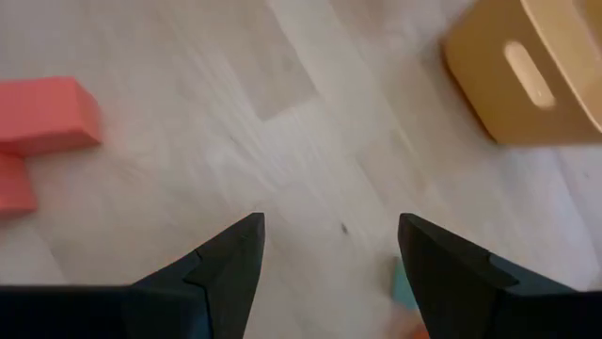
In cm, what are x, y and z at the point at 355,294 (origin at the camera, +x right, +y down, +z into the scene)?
(3.6, 8.3, 20.7)

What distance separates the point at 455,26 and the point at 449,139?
88mm

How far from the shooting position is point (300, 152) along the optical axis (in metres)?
0.210

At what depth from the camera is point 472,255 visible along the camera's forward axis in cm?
7.2

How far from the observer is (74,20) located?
0.183 metres

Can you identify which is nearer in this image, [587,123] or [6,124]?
[6,124]

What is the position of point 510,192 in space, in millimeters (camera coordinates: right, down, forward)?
(174, 18, 254)

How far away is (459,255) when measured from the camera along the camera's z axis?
72 millimetres

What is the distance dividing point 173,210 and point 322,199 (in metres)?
0.095

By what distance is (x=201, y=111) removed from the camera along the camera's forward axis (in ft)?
0.643

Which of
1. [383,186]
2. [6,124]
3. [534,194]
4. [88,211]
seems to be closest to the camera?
[6,124]

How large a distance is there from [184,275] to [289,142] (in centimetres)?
15.2

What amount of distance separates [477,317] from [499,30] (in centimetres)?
20.0

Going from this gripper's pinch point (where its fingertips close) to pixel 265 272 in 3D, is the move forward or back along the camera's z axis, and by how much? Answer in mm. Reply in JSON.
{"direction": "forward", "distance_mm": 84}

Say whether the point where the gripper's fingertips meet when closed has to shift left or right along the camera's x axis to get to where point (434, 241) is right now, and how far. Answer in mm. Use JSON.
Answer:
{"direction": "right", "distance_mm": 24}

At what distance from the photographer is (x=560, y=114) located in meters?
0.190

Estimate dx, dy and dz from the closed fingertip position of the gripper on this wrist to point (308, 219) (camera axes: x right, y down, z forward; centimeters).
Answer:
(-0.6, 1.4, 9.6)

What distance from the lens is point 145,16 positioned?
0.638 ft

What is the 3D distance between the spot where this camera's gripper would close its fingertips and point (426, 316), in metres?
0.041

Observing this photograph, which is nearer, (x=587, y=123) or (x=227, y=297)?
(x=227, y=297)

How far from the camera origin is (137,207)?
0.587 ft

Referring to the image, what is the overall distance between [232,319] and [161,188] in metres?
0.131

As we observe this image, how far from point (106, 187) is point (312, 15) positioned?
0.182 m

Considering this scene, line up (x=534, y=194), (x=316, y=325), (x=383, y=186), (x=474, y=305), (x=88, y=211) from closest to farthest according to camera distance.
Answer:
(x=474, y=305)
(x=88, y=211)
(x=316, y=325)
(x=383, y=186)
(x=534, y=194)

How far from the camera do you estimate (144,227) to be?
178 mm

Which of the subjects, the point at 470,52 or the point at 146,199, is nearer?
the point at 146,199

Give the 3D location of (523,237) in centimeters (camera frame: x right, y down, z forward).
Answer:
(18.4, 5.5, 25.2)
